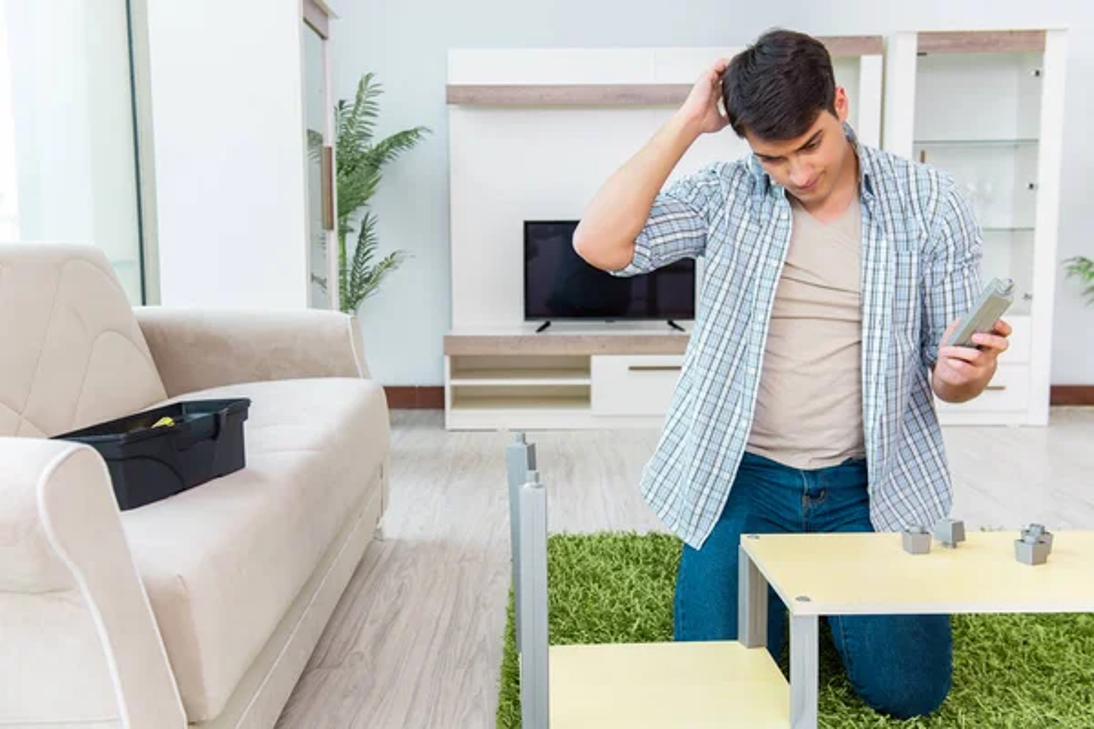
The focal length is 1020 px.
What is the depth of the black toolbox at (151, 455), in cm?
154.5
